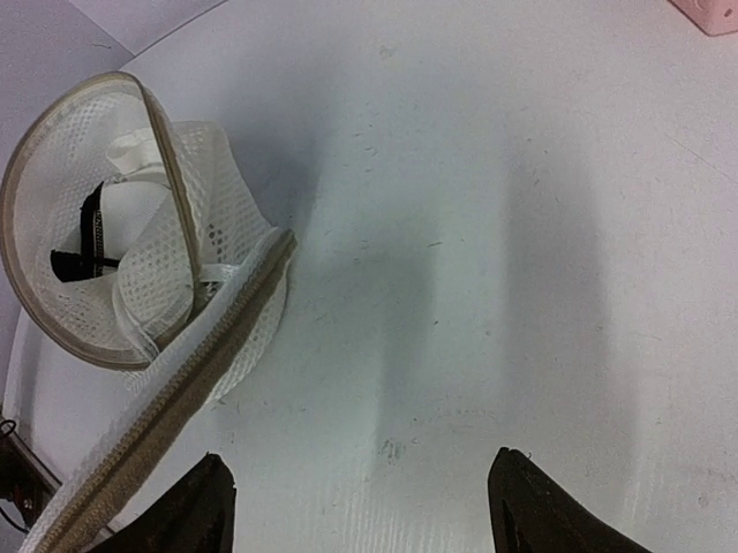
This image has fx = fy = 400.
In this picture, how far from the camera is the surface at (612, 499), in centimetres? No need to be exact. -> Around 13 cm.
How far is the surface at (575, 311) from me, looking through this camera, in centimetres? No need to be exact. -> Around 17 cm.
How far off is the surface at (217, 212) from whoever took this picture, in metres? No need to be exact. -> Around 0.18 m.
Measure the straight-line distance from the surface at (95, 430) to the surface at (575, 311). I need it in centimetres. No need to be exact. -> Around 41 cm.
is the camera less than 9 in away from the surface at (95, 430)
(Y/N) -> N.
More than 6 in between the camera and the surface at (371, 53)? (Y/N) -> Y.
